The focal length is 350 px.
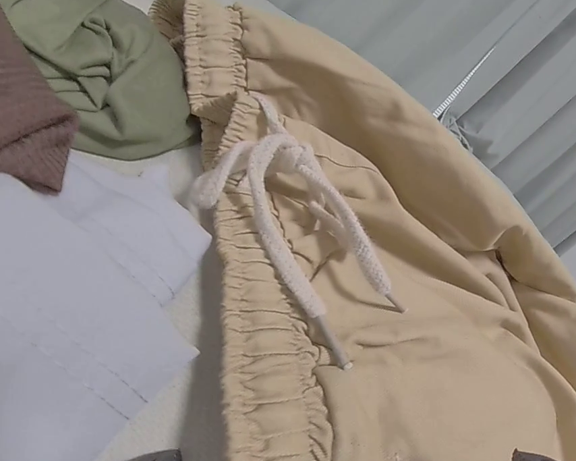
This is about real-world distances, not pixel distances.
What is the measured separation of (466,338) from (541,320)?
183 millimetres

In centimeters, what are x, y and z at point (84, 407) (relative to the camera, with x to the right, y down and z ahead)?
(-4.4, 3.5, 6.3)

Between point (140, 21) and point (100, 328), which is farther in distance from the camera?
point (140, 21)

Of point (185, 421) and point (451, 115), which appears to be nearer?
point (185, 421)

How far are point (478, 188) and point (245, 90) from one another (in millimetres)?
140

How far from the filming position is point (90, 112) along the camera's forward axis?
13.3 cm

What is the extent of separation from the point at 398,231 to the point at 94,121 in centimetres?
15.4

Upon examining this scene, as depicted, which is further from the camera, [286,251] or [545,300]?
[545,300]

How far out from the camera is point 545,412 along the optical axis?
158 mm

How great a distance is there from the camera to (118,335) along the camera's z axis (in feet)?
0.243

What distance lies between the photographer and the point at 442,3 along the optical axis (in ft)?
3.181

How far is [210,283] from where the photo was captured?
4.77 inches

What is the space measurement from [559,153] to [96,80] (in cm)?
186.2

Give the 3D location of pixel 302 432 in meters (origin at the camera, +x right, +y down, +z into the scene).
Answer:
(0.003, 0.054, 0.084)

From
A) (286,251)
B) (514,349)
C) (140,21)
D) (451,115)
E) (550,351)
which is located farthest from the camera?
(451,115)

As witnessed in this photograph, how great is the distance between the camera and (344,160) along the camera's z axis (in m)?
0.181

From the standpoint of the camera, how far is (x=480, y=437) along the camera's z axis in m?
0.104

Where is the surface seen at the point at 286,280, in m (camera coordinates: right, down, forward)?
(-0.001, 0.017, 0.120)

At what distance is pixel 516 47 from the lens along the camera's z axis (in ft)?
3.441

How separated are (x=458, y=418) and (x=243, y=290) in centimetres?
9.1

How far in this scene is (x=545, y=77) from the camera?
1.099m

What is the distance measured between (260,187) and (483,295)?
177 mm

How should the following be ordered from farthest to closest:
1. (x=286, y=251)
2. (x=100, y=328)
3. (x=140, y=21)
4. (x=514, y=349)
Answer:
(x=514, y=349), (x=140, y=21), (x=286, y=251), (x=100, y=328)
